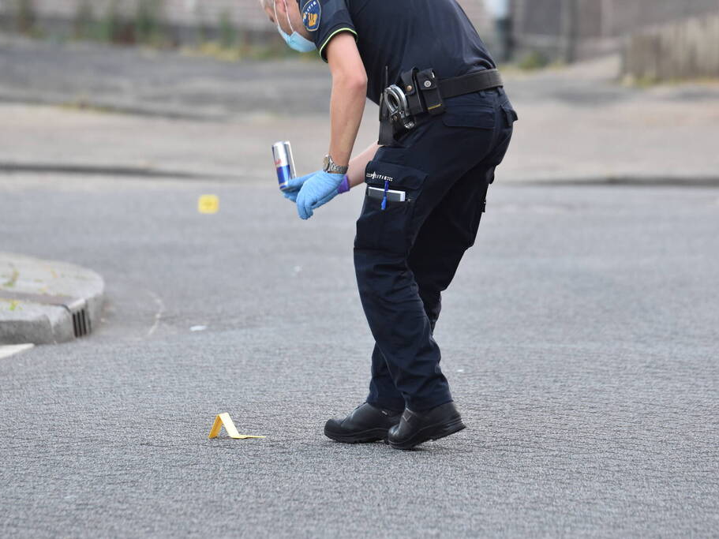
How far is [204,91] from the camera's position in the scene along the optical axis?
134ft

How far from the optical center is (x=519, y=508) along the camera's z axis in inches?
286

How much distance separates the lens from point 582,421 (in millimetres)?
9229

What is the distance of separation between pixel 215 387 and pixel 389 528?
353 cm

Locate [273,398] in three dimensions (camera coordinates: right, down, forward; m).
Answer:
(-0.33, 0.50, 9.94)

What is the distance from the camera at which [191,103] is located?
3956 centimetres

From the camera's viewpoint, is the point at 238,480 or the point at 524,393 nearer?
the point at 238,480

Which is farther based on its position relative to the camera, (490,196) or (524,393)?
(490,196)

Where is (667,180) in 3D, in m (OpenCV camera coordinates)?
(3.31, -0.96, 27.84)

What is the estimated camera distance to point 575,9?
165 ft

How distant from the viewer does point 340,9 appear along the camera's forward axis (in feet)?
26.0

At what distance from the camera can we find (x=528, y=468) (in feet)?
26.4

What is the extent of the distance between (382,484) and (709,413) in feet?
6.77

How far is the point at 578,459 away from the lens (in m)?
8.22

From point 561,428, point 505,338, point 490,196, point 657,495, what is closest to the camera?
point 657,495

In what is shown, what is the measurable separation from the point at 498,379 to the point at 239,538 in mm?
3905

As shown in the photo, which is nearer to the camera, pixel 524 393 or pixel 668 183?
pixel 524 393

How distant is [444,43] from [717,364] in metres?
3.49

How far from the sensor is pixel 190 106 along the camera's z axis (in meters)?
39.3

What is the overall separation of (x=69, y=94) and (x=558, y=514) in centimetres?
3413

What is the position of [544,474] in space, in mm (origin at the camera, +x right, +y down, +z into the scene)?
(566, 626, 7900)

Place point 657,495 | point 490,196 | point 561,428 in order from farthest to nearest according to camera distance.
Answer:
point 490,196 > point 561,428 > point 657,495

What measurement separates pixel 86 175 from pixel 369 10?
21.0 meters
